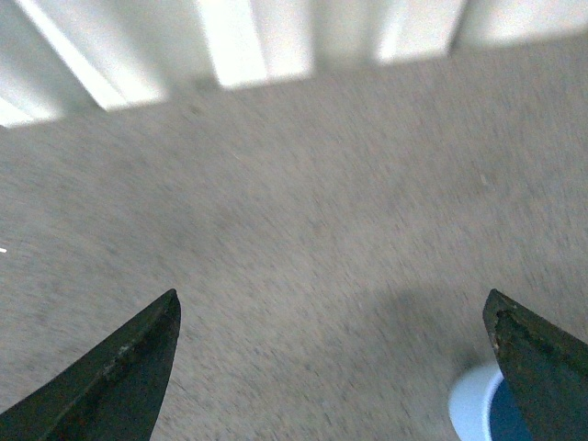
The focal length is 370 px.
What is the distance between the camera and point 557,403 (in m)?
0.076

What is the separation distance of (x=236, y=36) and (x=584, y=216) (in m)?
0.407

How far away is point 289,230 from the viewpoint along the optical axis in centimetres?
39.8

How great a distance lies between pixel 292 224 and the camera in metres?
0.401

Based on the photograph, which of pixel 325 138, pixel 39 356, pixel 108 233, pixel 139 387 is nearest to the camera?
pixel 139 387

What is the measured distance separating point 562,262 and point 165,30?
462 mm

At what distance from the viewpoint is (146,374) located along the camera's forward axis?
81 mm

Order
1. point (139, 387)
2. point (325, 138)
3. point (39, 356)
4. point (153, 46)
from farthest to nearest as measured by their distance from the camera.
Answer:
1. point (325, 138)
2. point (153, 46)
3. point (39, 356)
4. point (139, 387)

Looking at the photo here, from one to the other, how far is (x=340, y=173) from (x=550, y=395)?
363 millimetres

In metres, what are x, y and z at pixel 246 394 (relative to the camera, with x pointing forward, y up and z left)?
(0.322, -0.149, 0.042)

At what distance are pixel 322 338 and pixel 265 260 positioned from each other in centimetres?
9.8

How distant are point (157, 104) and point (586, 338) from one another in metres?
0.542

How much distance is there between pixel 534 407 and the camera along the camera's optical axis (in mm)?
82

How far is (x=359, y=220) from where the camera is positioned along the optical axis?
0.396m

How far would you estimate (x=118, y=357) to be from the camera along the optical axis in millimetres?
72

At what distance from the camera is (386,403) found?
310 mm

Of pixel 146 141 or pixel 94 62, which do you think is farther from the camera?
pixel 146 141

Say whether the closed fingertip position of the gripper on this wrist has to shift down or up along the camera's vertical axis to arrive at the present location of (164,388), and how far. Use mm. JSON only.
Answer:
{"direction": "down", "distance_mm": 20}

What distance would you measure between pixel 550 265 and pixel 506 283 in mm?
49

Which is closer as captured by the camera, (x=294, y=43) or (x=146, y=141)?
(x=294, y=43)

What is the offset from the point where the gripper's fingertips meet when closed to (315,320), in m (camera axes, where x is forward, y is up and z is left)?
(0.247, -0.068, -0.012)

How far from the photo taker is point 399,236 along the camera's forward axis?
1.258ft

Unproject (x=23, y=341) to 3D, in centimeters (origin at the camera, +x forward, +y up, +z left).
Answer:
(36.3, -11.5, 27.0)

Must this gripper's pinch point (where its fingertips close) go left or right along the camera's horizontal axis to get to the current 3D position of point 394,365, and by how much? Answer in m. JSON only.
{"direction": "right", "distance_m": 0.081}

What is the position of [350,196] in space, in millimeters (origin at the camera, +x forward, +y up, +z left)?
(412, 33, -64)

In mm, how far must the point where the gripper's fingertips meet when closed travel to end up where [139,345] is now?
48

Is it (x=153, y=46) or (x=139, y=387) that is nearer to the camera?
(x=139, y=387)
